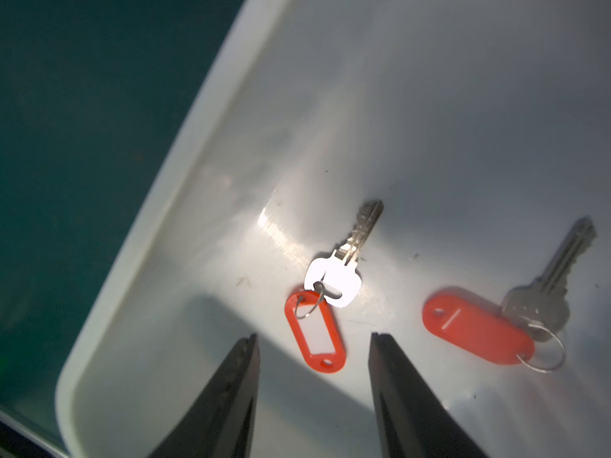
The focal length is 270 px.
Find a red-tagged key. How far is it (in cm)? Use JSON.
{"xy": [457, 321], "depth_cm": 12.3}
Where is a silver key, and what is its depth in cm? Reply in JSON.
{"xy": [332, 270], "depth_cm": 12.6}
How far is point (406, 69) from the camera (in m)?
0.097
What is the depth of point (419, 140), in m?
0.104
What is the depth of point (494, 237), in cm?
11.0
